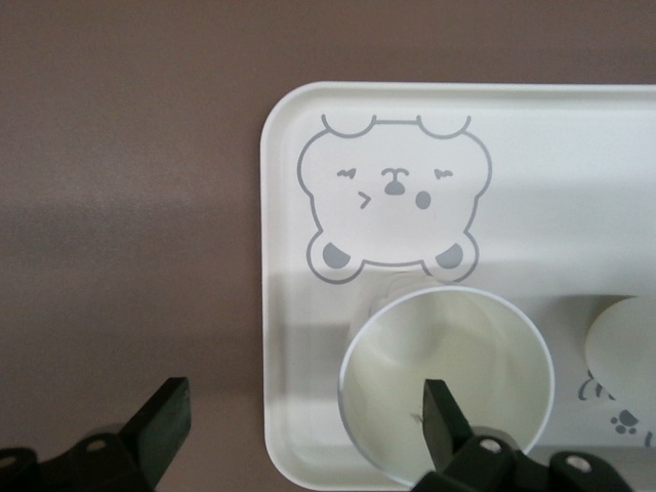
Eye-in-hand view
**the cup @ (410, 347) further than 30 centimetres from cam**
Nope.

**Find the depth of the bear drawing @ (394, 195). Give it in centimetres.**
21.3

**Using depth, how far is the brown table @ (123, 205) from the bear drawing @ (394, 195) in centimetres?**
14.8

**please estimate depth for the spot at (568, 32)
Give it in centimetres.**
20.5

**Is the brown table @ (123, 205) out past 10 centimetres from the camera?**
Yep.

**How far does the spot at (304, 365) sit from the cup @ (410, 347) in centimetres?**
6.0

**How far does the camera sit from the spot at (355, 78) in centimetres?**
20.9

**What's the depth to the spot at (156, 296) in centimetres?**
22.3

